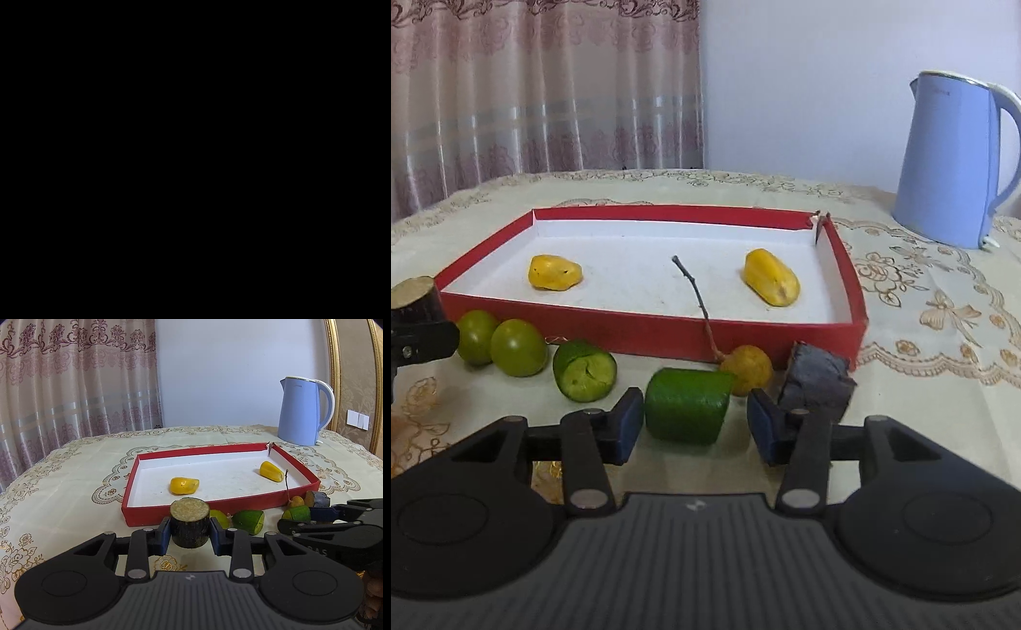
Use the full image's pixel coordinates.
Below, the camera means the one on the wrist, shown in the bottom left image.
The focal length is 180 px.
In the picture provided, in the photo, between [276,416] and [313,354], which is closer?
[313,354]

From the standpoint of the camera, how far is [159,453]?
14.84 inches

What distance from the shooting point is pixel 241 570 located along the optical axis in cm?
6.2

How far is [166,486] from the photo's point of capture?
31.5cm

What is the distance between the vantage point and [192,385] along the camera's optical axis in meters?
1.210

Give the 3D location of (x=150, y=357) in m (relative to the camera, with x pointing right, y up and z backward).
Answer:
(-0.304, 0.944, -1.142)

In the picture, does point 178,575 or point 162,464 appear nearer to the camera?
point 178,575

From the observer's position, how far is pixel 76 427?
0.794m

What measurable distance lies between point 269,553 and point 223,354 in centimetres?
133.6

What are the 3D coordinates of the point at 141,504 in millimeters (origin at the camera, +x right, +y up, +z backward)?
(-77, -41, -270)

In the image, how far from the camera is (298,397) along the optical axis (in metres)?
0.454

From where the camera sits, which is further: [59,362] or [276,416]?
[276,416]

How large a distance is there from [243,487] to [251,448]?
0.464 feet

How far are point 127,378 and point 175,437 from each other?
2.664ft

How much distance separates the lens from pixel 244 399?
45.38 inches

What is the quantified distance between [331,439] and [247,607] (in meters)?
0.820

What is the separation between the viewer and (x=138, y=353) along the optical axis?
1032mm
